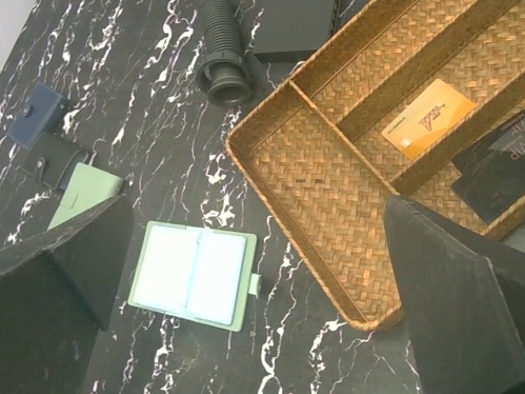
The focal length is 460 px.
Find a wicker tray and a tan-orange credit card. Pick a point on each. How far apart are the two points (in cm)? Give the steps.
Wicker tray: at (484, 22), depth ≈ 47.6 cm
Tan-orange credit card: at (441, 106), depth ≈ 47.6 cm
Offset across the image ≈ 10.0 cm
Depth offset = 47.6 - 47.6 = 0.0 cm
Straight-line distance = √(offset across the image² + depth offset²) = √(10.0² + 0.0²) = 10.0 cm
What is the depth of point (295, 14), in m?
0.579
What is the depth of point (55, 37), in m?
0.847
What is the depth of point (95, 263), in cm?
11.5
